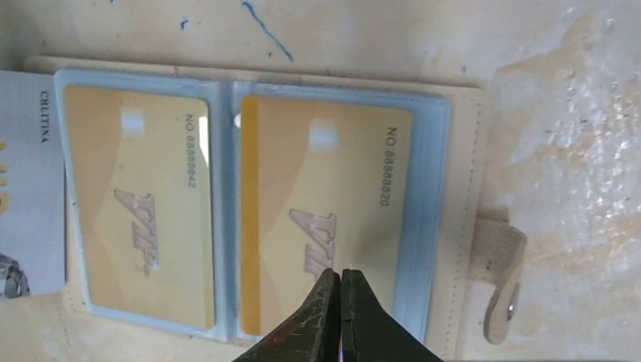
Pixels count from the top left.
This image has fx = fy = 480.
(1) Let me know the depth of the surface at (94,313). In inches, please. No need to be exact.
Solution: around 8 inches
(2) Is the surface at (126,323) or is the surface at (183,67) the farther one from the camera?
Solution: the surface at (126,323)
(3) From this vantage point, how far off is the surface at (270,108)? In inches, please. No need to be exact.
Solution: around 6 inches
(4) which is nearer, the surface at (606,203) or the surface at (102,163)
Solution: the surface at (606,203)
